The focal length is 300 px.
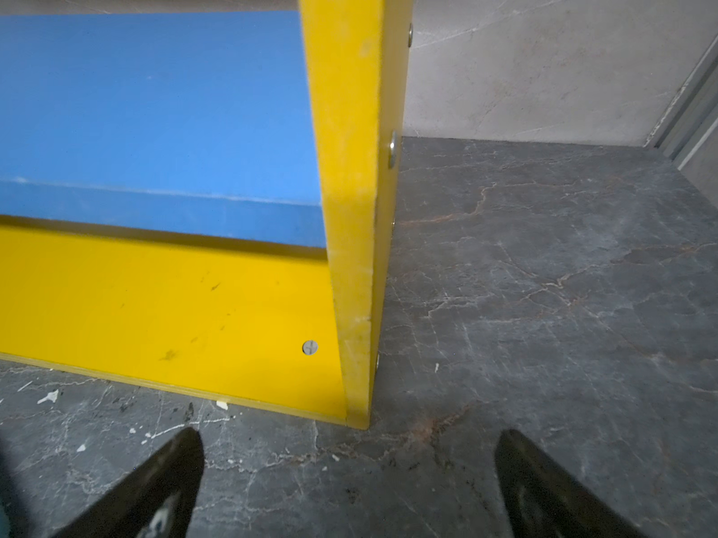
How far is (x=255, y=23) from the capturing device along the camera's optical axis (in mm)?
188

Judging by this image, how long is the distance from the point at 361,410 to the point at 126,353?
0.157 m

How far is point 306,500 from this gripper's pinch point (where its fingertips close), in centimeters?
8.5

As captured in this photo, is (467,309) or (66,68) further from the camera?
(467,309)

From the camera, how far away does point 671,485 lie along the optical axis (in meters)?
0.155

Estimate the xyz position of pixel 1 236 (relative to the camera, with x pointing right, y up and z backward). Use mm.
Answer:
(-326, 28, -265)

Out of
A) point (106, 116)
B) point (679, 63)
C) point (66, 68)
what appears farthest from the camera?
point (679, 63)

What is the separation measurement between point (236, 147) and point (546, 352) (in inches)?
8.37

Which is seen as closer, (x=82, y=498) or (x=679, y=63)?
(x=82, y=498)

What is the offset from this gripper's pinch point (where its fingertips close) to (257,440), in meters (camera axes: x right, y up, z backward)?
(-0.054, -0.040, -0.075)

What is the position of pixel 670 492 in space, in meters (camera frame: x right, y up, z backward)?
(0.153, -0.103, -0.153)

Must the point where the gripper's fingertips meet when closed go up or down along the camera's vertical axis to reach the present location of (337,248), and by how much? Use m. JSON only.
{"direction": "up", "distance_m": 0.055}

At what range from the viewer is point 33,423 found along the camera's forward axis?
175 mm

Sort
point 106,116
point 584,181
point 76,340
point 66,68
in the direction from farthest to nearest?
1. point 584,181
2. point 76,340
3. point 66,68
4. point 106,116

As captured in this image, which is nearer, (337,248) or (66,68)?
(337,248)

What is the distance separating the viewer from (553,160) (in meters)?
0.352

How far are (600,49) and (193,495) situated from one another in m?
0.499

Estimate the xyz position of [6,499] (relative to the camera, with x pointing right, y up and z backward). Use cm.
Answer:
(-18.4, -11.3, -15.1)

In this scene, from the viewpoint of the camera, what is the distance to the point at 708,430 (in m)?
0.171

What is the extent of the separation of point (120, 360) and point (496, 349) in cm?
24.3

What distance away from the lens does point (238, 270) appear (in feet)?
0.768

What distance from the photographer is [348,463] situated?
16.1cm

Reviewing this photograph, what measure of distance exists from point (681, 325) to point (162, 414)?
34.4cm

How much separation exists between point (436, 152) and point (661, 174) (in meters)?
0.234

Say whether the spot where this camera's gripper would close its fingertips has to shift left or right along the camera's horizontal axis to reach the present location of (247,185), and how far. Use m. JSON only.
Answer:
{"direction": "left", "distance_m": 0.024}

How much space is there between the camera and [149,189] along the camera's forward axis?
74mm

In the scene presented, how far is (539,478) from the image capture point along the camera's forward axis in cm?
7.8
